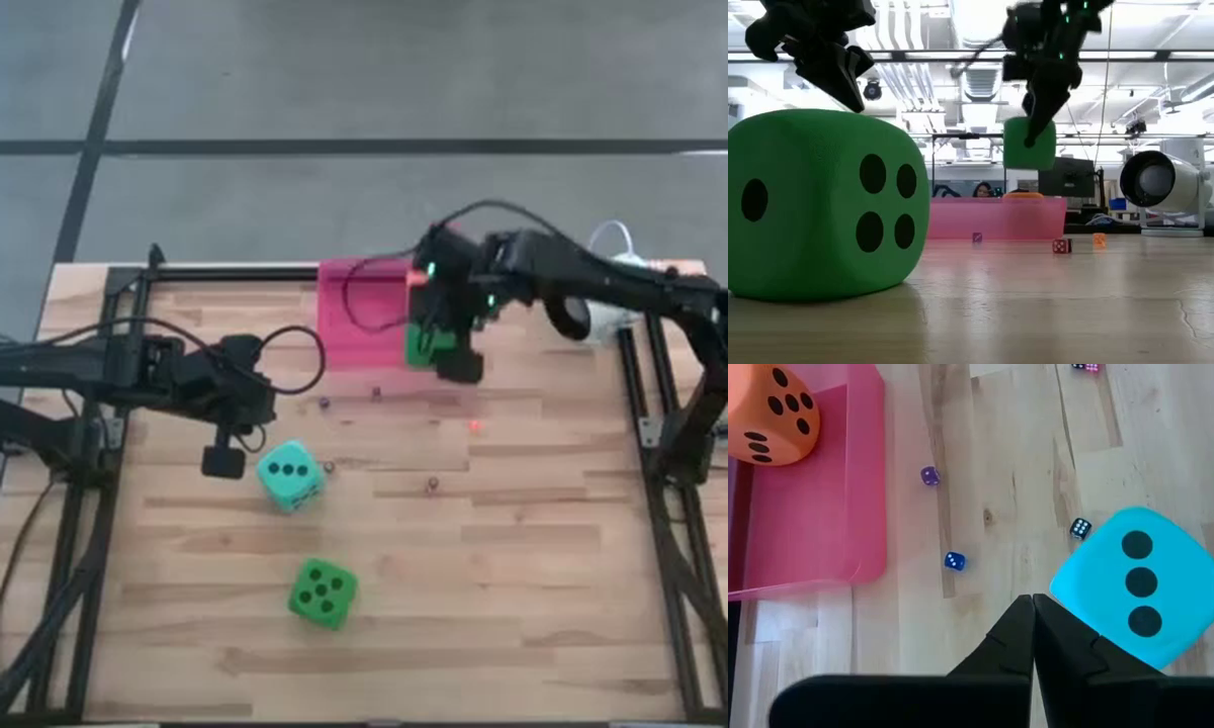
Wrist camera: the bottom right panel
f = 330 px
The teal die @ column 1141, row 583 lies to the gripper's right.
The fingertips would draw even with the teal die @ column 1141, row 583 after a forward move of 2.7 in.
